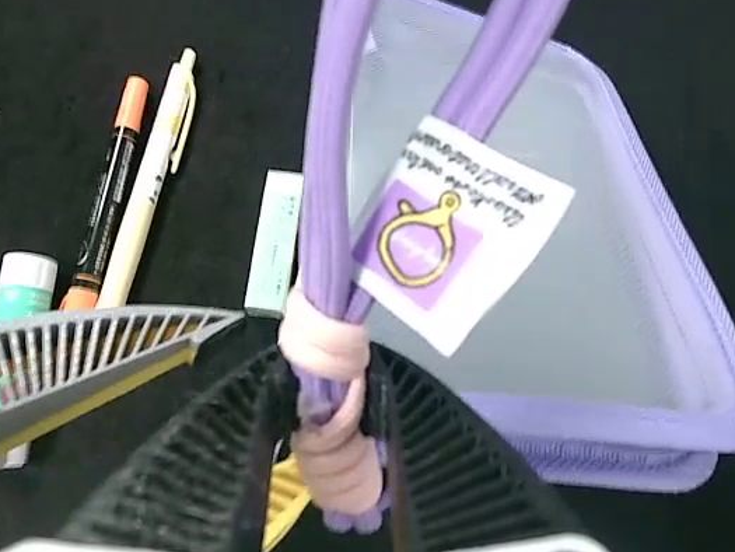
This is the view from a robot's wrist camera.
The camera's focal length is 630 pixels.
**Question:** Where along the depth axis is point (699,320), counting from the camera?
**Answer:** 26.5 centimetres

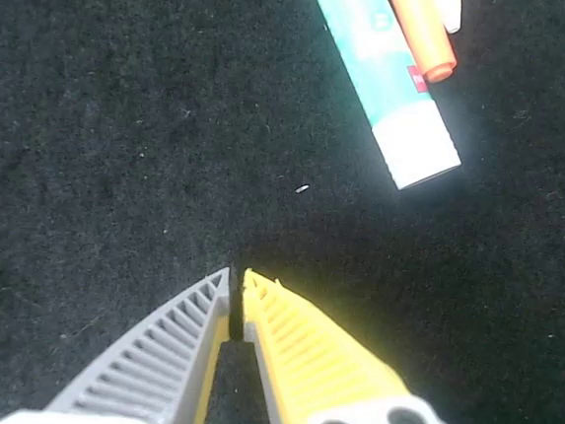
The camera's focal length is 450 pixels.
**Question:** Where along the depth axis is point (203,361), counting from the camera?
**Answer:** 9.8 centimetres

